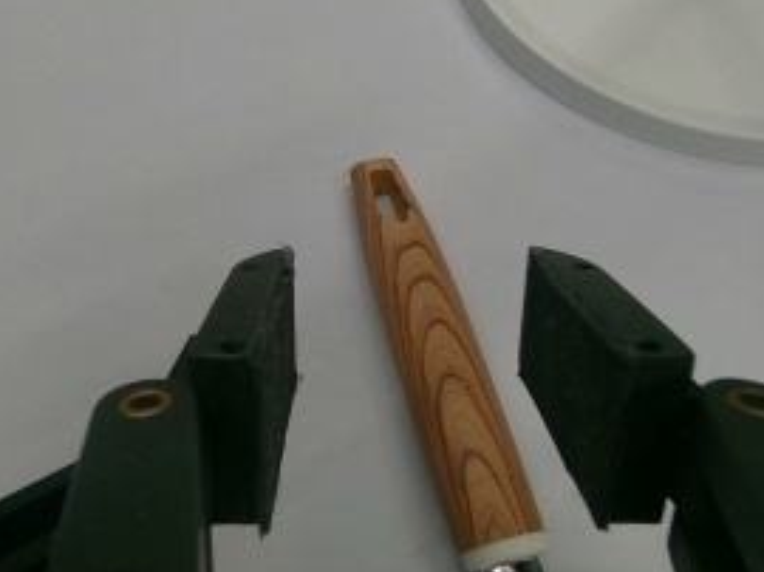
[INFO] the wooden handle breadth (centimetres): 2.1
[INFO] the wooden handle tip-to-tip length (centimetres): 11.1
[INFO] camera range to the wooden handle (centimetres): 14.0
